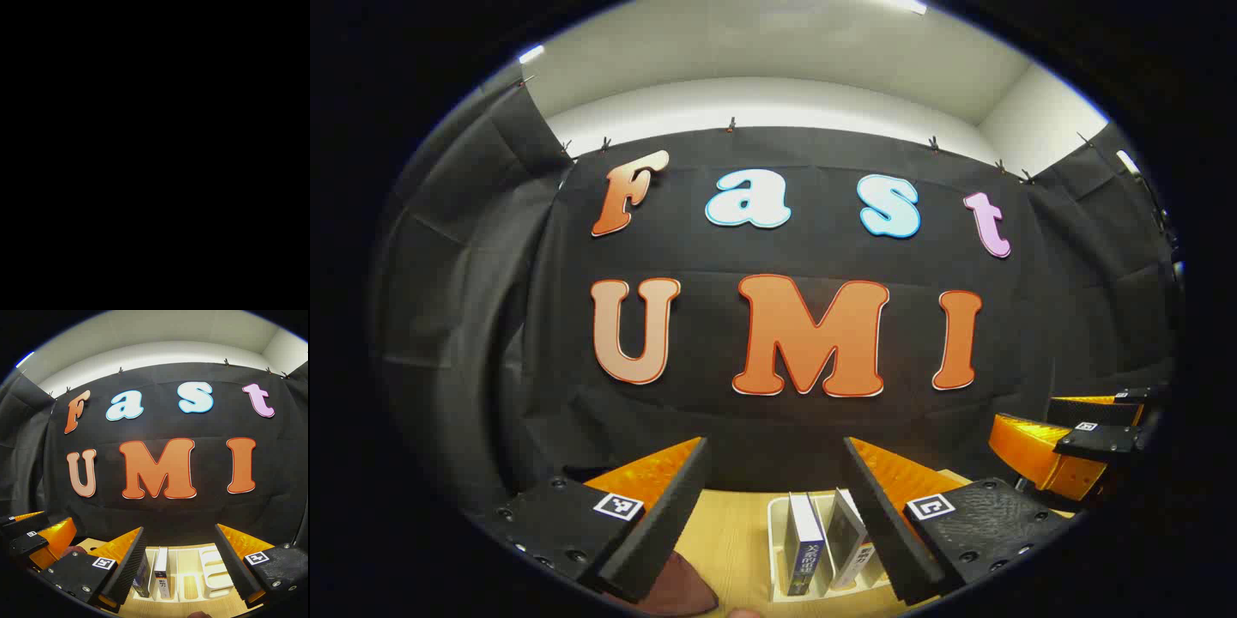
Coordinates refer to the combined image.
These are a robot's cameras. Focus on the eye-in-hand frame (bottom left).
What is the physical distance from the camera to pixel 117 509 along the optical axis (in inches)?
26.49

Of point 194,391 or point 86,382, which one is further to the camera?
point 86,382

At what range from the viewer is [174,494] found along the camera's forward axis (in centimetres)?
59.5

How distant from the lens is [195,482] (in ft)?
1.893

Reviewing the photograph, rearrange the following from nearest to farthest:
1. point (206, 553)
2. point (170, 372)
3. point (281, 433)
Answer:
point (206, 553), point (281, 433), point (170, 372)

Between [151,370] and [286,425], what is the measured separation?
3.086 ft

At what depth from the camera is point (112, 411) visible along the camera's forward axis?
0.716 m

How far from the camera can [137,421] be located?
66.2 cm

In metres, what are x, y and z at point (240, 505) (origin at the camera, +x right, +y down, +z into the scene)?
(0.418, 0.234, 0.550)

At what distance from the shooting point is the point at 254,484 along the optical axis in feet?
1.736

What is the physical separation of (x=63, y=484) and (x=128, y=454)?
543mm

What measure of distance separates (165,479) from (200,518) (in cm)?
28.4

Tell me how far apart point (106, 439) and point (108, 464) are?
0.495 ft

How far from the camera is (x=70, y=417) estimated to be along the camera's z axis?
0.781 m

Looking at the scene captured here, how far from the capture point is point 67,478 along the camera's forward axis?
75.4 cm

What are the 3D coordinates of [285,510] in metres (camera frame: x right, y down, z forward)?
(0.771, 0.321, 0.489)

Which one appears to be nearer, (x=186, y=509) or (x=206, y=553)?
(x=206, y=553)
